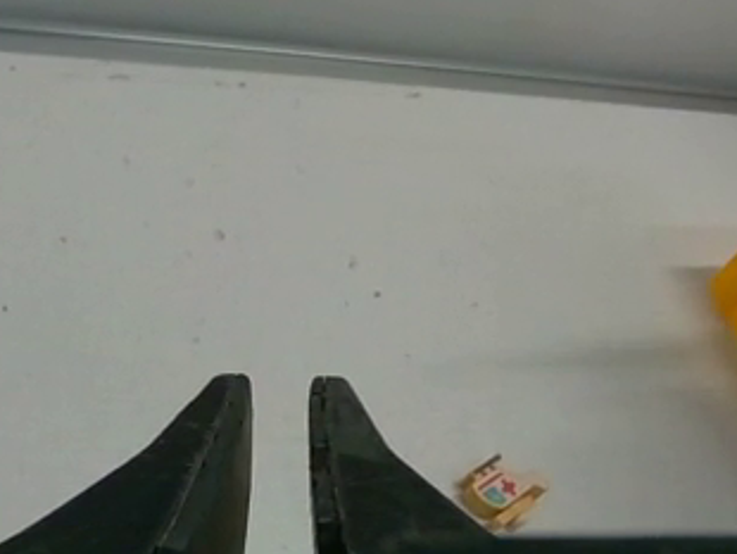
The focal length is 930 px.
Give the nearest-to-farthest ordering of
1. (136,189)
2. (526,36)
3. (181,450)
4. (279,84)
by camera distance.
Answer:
(181,450), (136,189), (279,84), (526,36)

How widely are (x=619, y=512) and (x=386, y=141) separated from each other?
0.297 meters

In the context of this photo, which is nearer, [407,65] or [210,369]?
[210,369]

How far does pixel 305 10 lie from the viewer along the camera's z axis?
70.4 cm

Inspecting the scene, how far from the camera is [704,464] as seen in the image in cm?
59.2

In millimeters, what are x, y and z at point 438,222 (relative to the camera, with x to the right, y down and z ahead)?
(47, -37, 641)

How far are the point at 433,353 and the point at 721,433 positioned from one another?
20.1 centimetres

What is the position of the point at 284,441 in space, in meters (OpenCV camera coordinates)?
(-0.046, 0.088, 0.499)

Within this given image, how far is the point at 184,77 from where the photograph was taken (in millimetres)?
643

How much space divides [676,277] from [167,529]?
65.5 centimetres

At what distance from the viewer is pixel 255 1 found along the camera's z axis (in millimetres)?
686

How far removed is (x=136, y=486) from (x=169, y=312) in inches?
17.22

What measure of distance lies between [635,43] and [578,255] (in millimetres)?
260

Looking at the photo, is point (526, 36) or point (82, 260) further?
point (526, 36)

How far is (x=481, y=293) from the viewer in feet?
2.018

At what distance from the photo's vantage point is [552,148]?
734 mm

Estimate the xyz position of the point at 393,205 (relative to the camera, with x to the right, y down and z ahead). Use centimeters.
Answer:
(1.6, -4.8, 63.5)

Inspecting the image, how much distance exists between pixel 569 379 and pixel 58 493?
0.321 m

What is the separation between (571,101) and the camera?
0.781m

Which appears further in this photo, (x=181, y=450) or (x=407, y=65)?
(x=407, y=65)

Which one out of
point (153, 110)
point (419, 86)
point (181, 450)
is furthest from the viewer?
point (419, 86)

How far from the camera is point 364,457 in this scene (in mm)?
104

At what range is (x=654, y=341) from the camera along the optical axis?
2.107 feet
